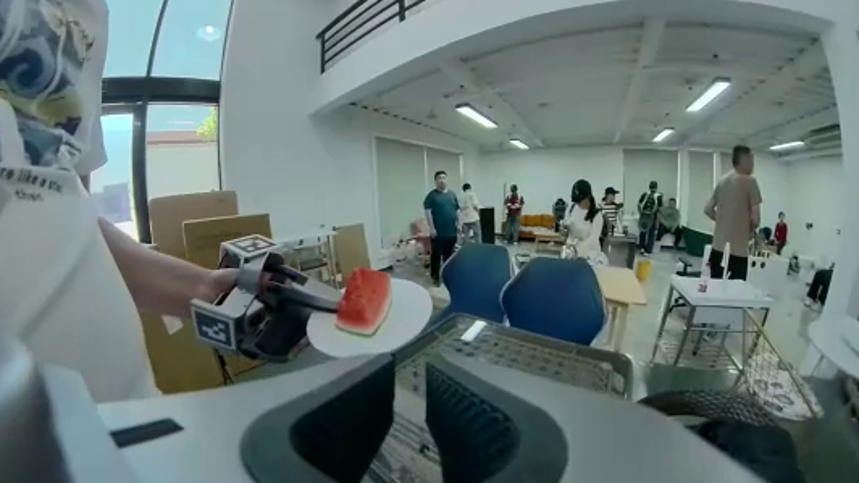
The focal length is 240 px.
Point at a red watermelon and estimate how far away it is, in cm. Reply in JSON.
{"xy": [364, 307], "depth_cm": 26.5}
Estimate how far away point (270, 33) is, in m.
2.430
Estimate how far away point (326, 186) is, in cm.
346.5
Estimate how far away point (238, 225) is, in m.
1.377
